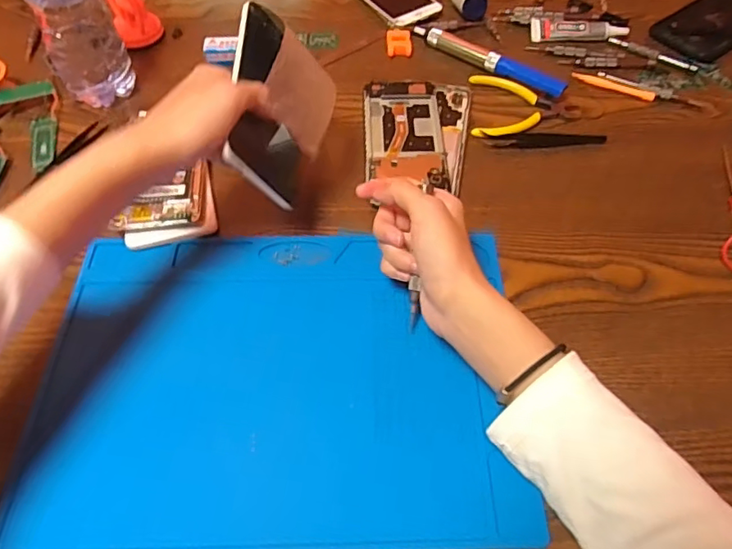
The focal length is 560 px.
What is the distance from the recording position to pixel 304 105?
402 millimetres

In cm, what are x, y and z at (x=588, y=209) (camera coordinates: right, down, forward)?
(19.2, -5.6, 47.4)

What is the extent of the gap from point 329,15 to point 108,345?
45.1 cm

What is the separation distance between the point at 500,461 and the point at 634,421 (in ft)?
0.279

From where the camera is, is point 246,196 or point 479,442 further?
point 246,196

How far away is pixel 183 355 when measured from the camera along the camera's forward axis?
0.399 metres

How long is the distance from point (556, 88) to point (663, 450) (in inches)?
14.61

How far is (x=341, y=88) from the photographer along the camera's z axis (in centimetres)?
56.3

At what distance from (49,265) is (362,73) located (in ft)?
1.248

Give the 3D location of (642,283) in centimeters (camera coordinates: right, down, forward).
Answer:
(21.6, 0.6, 43.1)

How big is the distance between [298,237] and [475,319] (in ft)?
0.588

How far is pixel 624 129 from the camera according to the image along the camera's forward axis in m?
0.527

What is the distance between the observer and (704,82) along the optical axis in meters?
0.567

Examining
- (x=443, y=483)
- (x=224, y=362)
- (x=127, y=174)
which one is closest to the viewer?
(x=127, y=174)

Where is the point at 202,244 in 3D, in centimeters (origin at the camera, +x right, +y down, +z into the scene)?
(-13.2, -2.5, 45.5)

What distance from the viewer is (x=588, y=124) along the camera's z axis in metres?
0.532

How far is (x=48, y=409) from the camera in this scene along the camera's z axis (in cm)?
37.4

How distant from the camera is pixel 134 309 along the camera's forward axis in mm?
419

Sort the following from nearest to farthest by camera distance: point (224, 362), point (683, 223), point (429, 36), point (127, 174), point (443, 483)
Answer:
point (127, 174) → point (443, 483) → point (224, 362) → point (683, 223) → point (429, 36)

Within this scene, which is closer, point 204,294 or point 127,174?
point 127,174

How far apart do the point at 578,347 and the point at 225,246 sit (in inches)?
11.08

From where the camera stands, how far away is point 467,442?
14.16 inches

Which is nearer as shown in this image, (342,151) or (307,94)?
(307,94)
